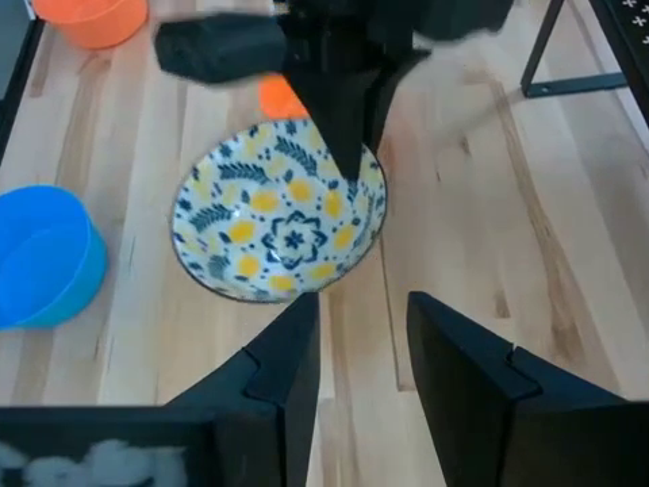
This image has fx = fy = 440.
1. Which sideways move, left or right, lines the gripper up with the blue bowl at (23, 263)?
left
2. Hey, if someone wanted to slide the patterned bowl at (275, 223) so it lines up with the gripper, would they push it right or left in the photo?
right
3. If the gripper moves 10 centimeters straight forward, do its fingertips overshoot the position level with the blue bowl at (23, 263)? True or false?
false
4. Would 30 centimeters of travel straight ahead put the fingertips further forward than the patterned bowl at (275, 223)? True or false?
true
